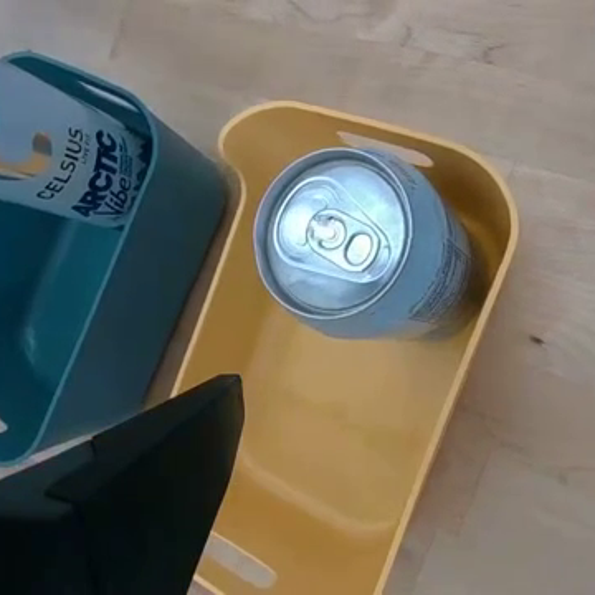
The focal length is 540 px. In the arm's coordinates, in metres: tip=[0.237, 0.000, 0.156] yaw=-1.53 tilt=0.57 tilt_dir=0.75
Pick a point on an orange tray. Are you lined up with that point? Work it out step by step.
Orange tray: pixel (466, 357)
Going straight down, the gripper lands at: (528, 359)
Error right in the image: about -0.012 m
Error up in the image: about 0.003 m
Image right, in the arm's axes = (cos(yaw), sin(yaw)) = (cos(-1.53), sin(-1.53)) = (0.041, -0.999)
Image up, in the arm's axes = (-sin(yaw), cos(yaw)) = (0.999, 0.041)
Move = error right * image right + error up * image up = -0.012 * (0.041, -0.999) + 0.003 * (0.999, 0.041) = (0.003, 0.012) m
Goal = tip + move = (0.237, 0.000) + (0.003, 0.012) = (0.240, 0.012) m
Length of the move = sqrt(0.003^2 + 0.012^2) = 0.012 m
Lined up (within 0.02 m)? 0.012 < 0.02, so yes
